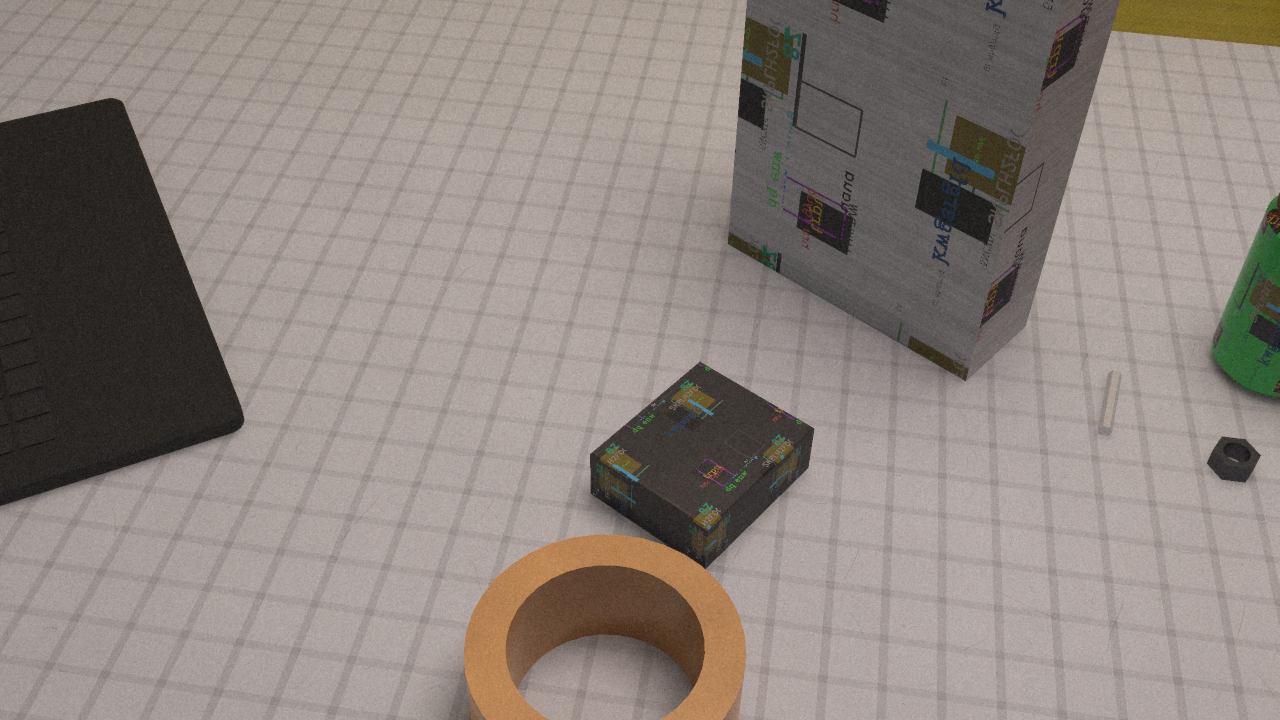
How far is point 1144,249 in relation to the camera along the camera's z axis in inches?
30.41

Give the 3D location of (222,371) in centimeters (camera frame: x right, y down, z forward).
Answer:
(-20.7, 0.6, 67.2)

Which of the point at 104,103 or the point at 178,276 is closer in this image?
the point at 178,276

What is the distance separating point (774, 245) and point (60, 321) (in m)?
0.375

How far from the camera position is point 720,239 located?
0.772 meters

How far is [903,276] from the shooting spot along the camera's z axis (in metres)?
0.684

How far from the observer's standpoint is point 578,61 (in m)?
0.906

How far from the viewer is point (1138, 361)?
0.706 metres

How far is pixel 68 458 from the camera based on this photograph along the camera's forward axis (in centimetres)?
62.9

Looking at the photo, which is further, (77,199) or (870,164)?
(77,199)

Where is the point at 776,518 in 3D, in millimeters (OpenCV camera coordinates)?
(63, 73, 626)

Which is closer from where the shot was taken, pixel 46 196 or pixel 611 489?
pixel 611 489

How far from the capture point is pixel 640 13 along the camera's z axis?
95.2 centimetres

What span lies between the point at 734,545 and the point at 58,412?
1.077 feet

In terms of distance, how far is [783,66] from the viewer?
0.668 meters

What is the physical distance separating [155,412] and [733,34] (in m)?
0.479

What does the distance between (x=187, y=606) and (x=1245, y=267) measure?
522 mm
